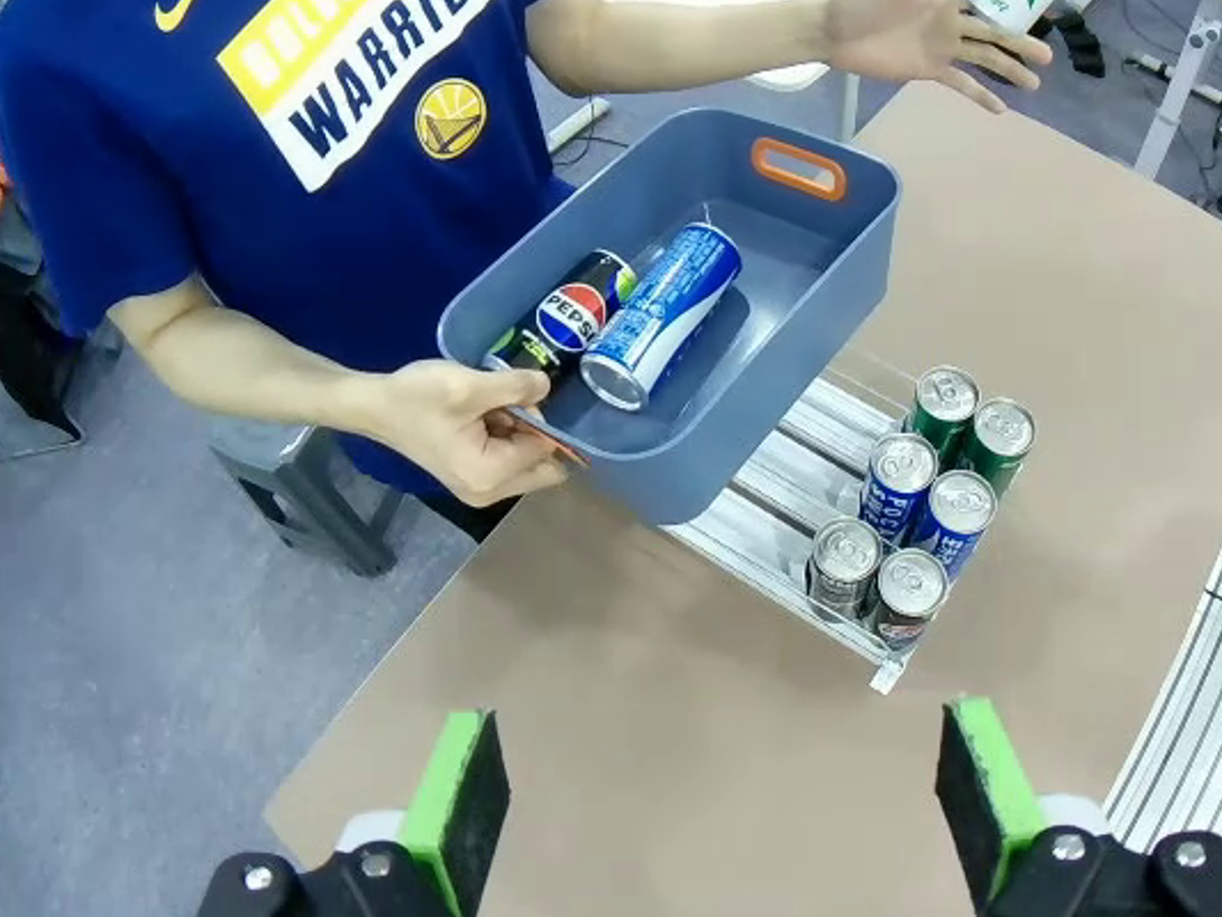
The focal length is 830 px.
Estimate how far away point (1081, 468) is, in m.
0.76
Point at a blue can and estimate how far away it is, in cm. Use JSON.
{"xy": [957, 519], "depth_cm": 59.1}
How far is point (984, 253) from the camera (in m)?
0.88
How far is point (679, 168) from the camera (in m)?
0.62
